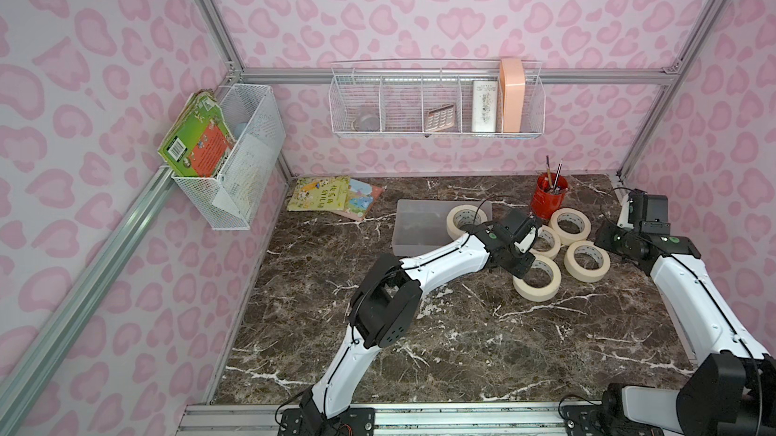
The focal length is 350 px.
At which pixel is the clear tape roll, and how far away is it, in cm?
(367, 118), 95.1 cm
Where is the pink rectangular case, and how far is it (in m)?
(512, 71), 0.831 m
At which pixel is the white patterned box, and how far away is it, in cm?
(484, 93), 93.9 cm
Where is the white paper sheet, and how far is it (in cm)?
(247, 156), 87.8 cm
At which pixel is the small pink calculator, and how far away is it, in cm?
(437, 118), 96.8 cm
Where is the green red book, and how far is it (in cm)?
(197, 141), 73.2 cm
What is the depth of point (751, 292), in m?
0.781
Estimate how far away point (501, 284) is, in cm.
97.1
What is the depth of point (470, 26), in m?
0.902
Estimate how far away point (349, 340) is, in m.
0.590
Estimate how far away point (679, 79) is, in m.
0.962
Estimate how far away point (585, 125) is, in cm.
113.1
